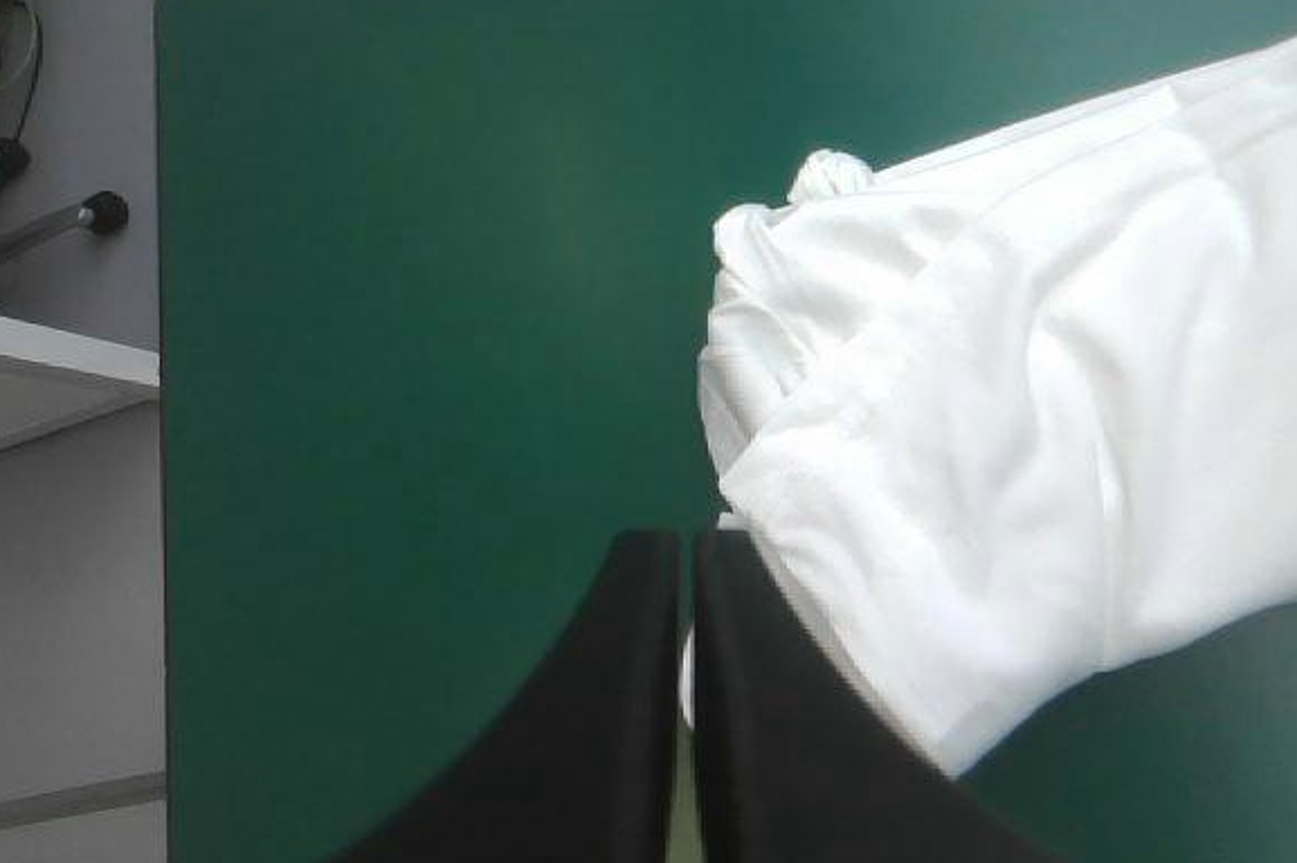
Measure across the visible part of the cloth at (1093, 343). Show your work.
True span ≈ 17.9 cm
Opposite edges: (1032, 122), (1178, 643)
Span in pixels = √((1178 - 1032)² + (643 - 122)²) = 541 px
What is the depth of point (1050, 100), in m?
0.39
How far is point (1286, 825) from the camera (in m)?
0.32
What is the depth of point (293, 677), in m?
0.47
